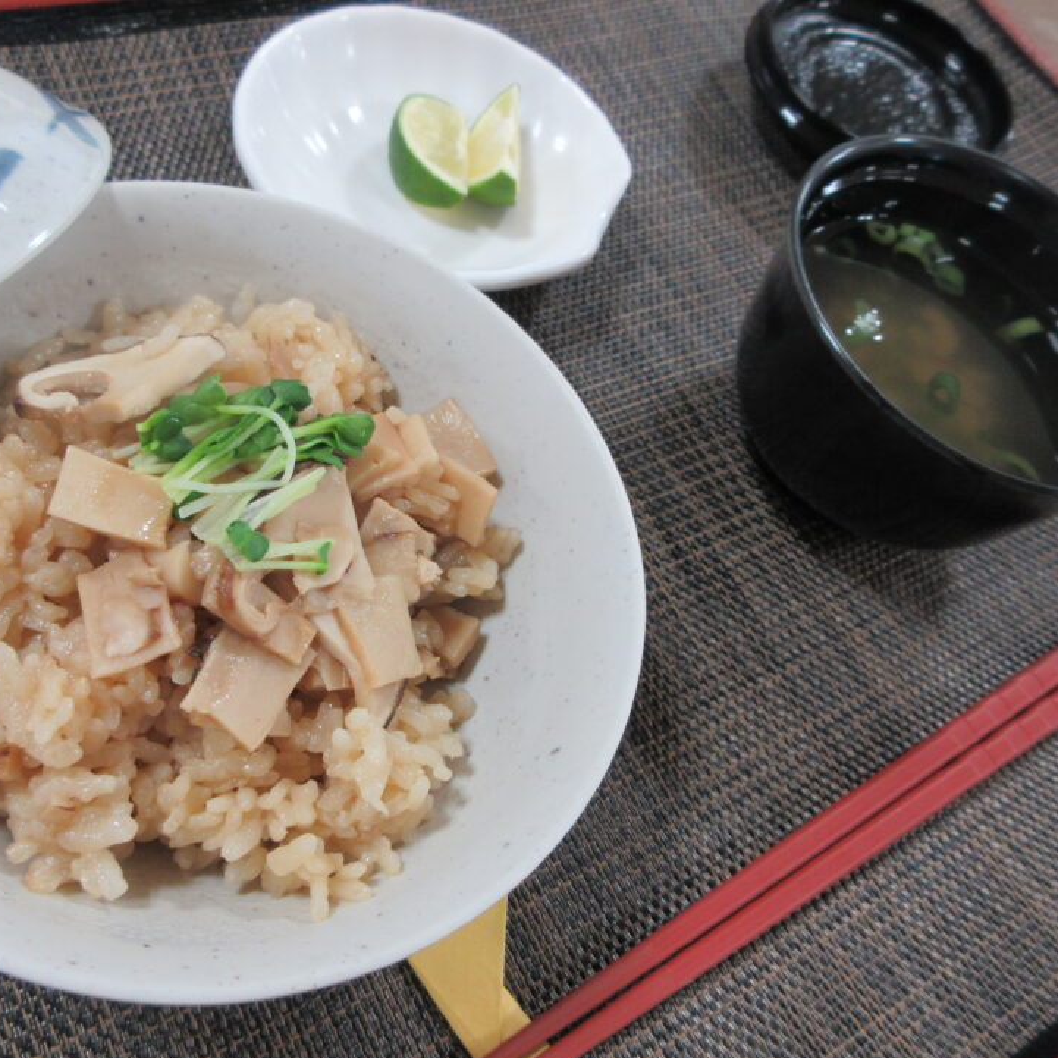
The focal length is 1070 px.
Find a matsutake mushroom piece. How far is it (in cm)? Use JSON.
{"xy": [121, 379], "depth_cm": 16.4}
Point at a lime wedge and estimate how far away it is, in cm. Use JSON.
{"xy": [496, 151], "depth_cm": 25.8}
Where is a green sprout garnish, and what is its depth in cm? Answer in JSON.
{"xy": [247, 465], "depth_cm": 16.0}
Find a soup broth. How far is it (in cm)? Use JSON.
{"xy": [951, 349], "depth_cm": 22.0}
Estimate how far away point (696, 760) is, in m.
0.193
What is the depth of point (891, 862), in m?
0.192
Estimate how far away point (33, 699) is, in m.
0.139
